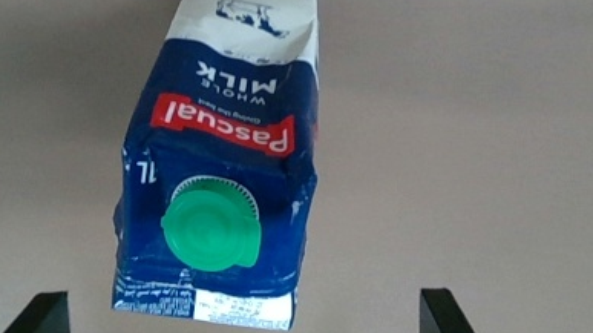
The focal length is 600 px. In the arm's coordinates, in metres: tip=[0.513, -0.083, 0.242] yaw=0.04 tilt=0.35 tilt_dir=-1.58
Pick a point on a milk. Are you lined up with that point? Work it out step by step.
Milk: at (219, 174)
Where the gripper would land: (253, 199)
Offset right in the image ~ -0.012 m
Offset up in the image ~ 0.003 m
Image right, in the arm's axes = (cos(yaw), sin(yaw)) = (cos(0.04), sin(0.04)) = (0.999, 0.040)
Image up, in the arm's axes = (-sin(yaw), cos(yaw)) = (-0.040, 0.999)
Move = offset right * image right + offset up * image up = -0.012 * (0.999, 0.040) + 0.003 * (-0.040, 0.999) = (-0.012, 0.003) m
New position = tip + move = (0.513, -0.083) + (-0.012, 0.003) = (0.501, -0.080) m
Distance to move = sqrt((-0.012)**2 + 0.003**2) = 0.012 m
Lined up (within 0.02 m)? 0.012 < 0.02, so yes
